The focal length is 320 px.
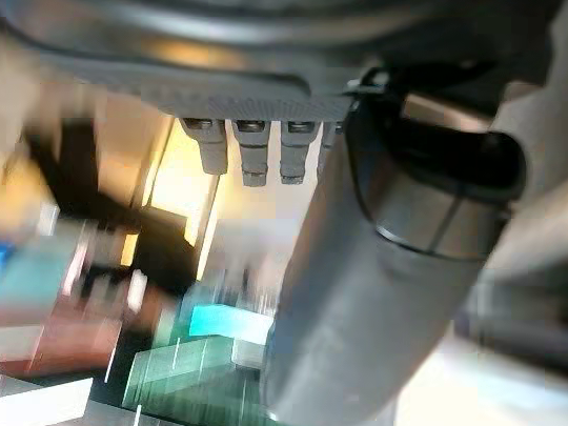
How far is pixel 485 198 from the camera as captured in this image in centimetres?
4.4

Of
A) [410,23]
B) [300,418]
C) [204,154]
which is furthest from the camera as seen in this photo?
[204,154]

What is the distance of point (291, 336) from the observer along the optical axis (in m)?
0.076

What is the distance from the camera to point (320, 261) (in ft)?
0.198

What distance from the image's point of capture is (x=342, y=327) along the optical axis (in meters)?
0.062

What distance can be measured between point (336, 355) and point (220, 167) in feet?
0.392

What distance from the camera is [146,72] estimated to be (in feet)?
0.203

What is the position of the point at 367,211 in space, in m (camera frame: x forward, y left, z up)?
(0.048, -0.013, 0.000)

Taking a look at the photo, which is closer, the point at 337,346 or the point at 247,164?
the point at 337,346

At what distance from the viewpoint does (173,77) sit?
6.3 cm

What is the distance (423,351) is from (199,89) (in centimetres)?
7.1

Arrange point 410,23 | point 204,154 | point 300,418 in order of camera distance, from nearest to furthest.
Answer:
point 410,23
point 300,418
point 204,154

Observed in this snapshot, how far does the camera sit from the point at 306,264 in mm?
66

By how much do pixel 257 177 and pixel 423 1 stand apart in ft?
0.461

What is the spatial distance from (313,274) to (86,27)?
0.189 ft

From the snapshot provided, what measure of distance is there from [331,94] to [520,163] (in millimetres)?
35

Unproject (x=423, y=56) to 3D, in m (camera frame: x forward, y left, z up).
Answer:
(0.051, -0.022, 0.025)

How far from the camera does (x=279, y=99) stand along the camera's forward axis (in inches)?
2.80

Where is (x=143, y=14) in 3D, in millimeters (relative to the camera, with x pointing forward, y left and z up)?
(50, 22, 31)

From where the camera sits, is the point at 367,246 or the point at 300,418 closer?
the point at 367,246

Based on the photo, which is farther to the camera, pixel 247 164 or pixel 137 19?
pixel 247 164

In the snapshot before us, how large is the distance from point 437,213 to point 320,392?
2.29 inches

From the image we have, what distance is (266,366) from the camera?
0.094m
